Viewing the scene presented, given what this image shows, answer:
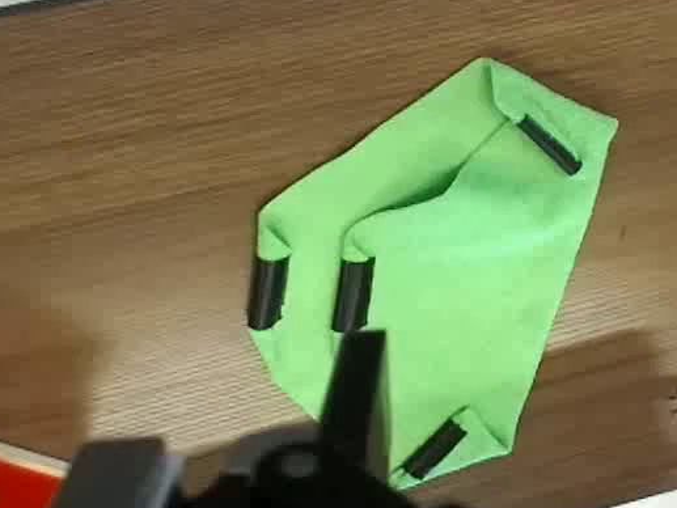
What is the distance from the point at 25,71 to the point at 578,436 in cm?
40.5

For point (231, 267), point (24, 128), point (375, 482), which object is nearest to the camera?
point (375, 482)

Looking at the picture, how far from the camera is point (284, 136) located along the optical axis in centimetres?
49.6

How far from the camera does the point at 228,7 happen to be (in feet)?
1.500

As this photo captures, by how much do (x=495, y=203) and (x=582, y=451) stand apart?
0.222 m

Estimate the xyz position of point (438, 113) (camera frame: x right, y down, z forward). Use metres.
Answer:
(0.052, -0.073, 0.494)

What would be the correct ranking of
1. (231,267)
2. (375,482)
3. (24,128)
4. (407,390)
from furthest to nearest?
1. (407,390)
2. (231,267)
3. (24,128)
4. (375,482)

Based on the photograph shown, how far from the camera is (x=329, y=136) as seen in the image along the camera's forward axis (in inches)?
19.64

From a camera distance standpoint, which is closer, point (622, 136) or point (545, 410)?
point (622, 136)

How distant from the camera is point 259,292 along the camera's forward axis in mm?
540

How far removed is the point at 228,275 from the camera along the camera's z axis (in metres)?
0.541

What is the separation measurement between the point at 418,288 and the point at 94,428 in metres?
0.207

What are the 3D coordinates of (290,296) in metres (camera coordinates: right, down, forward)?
(-0.026, 0.024, 0.548)

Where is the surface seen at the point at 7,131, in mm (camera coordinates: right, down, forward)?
(-152, -57, 482)

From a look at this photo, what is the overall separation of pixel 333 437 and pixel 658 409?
22.11 inches

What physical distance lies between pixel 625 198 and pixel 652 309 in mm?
89

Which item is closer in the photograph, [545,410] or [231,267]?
[231,267]

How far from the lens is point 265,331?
0.559 m

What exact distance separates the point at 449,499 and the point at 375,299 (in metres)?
0.187

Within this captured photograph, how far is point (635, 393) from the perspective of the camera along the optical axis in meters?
0.623

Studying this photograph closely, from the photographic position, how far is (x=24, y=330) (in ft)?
1.797

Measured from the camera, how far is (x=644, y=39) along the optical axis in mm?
484

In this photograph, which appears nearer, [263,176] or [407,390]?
[263,176]
